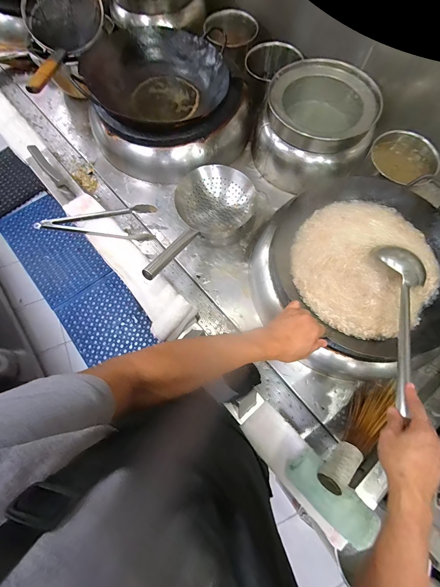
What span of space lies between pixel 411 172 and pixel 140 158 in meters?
0.861

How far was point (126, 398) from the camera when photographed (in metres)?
0.331

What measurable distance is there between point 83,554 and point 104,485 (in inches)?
1.63

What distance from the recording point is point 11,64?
99.5cm

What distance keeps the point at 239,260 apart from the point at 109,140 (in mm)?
572

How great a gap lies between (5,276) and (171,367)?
180.4 cm

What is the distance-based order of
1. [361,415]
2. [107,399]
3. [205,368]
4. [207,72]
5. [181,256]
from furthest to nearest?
[207,72], [181,256], [361,415], [205,368], [107,399]

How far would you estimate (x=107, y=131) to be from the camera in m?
0.821

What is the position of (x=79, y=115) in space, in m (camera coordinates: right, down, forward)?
(-0.531, -0.671, 0.978)

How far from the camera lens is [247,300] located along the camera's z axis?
0.748 meters

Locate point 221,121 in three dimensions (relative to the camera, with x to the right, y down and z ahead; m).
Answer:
(0.003, -0.534, 0.807)

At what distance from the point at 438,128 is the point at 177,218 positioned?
94.3 centimetres

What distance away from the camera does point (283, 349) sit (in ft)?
1.422

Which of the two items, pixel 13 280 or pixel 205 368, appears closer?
pixel 205 368

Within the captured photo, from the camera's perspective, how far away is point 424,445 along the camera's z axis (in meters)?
0.372

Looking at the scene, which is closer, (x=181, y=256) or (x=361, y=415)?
(x=361, y=415)

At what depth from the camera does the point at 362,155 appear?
0.804 meters

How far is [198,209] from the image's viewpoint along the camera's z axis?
813 millimetres

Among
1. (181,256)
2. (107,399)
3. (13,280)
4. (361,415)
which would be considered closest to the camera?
(107,399)

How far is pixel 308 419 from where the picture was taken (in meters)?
0.656

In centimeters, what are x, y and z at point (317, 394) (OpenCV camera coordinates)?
(25.5, 26.2, 67.6)

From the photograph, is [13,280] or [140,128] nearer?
[140,128]

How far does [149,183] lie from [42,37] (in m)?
0.666
